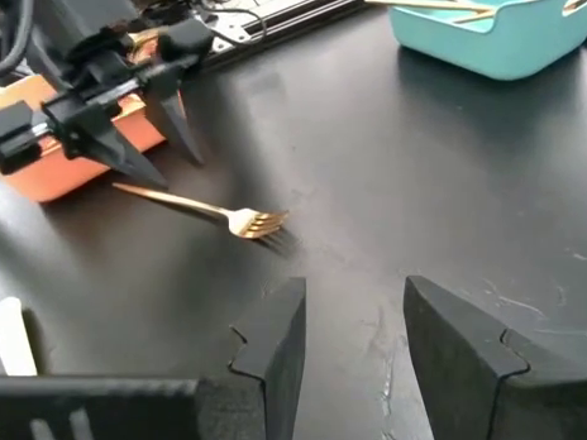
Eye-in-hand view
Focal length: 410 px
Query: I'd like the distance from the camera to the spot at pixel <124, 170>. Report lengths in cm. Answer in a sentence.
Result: Relative to the camera, the spot at pixel <124, 170> sits at a depth of 31.6 centimetres.
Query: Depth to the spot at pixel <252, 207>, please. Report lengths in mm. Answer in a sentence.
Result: The distance between the lens and the spot at pixel <252, 207> is 352 millimetres.
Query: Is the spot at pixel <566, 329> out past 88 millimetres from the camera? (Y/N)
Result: Y.
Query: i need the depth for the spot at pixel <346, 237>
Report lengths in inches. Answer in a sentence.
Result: The z-distance from the camera to the spot at pixel <346, 237> is 12.0 inches.
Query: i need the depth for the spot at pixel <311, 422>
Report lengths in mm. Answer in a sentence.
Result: The z-distance from the camera to the spot at pixel <311, 422> is 220 millimetres.
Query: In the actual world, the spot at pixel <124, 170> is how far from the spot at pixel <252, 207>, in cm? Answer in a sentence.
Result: The spot at pixel <124, 170> and the spot at pixel <252, 207> sit about 10.3 centimetres from each other.
